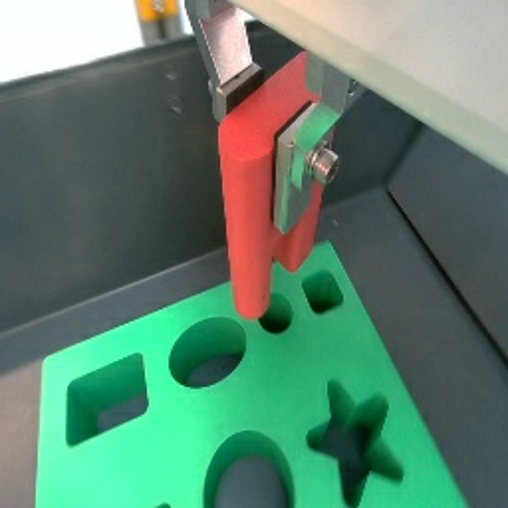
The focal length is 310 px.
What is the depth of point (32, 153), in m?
0.23
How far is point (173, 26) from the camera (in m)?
0.28
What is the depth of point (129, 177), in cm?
26.4
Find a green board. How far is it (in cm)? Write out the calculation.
Location: (316, 366)
Opposite edges: (44, 376), (397, 376)
Size in pixels = 397 - 44 = 353 px
True size: about 24.1 cm
Distance = focal length * true size / size in pixels = 310 * 24.1 / 353 = 21.2 cm
